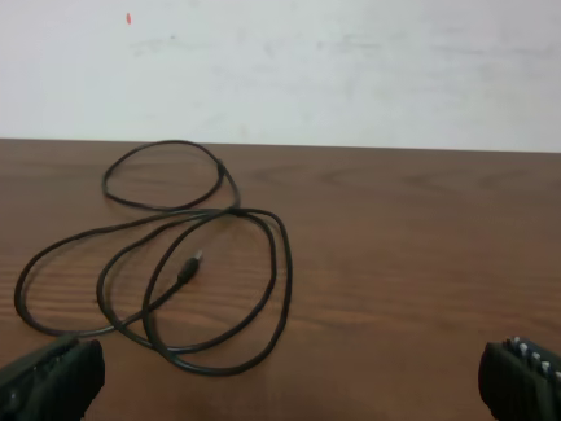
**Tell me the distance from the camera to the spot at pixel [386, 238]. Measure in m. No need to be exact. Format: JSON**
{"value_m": 0.42}

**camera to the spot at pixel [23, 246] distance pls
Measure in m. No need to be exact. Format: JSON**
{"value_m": 0.40}

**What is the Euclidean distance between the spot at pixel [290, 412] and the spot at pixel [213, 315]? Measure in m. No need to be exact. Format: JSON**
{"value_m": 0.10}

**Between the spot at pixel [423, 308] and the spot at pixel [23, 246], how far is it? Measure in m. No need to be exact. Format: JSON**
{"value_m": 0.37}

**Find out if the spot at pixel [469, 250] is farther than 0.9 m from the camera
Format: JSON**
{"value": false}

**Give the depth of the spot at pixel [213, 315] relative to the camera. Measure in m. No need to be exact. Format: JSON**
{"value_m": 0.33}

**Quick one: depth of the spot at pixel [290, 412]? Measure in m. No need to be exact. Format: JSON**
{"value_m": 0.26}

